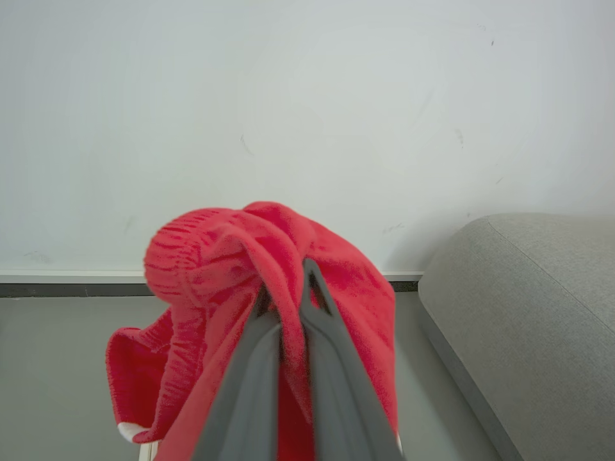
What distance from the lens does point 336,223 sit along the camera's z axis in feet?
2.288

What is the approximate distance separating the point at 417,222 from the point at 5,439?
2.816 feet

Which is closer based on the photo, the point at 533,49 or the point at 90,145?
the point at 90,145

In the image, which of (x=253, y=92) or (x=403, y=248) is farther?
(x=403, y=248)

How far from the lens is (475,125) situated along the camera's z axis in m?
0.644

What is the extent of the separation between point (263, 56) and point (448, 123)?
37.2 cm

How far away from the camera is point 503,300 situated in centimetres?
52.1

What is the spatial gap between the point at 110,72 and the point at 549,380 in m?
0.767

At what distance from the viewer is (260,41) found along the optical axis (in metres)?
0.468

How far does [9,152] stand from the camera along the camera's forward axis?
0.454m

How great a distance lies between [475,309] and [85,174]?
0.721 meters

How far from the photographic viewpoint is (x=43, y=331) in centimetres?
54.5

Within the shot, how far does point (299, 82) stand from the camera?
20.28 inches

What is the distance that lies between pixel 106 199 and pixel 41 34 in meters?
0.255

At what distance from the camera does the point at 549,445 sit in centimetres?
42.7

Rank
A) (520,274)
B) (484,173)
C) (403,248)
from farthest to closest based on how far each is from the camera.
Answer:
(403,248)
(484,173)
(520,274)

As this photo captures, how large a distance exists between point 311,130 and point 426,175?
28.0cm

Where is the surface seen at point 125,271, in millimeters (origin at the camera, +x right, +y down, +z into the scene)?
(-385, 87, 630)

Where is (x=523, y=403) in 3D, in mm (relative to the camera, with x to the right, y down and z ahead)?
(326, 261, 468)

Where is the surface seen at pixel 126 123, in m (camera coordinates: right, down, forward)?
(-0.287, -0.171, 0.479)

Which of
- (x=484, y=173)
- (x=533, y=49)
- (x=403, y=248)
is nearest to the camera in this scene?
(x=533, y=49)

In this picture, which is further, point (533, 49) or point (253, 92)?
point (533, 49)

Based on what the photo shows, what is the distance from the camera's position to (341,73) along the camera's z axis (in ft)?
1.717
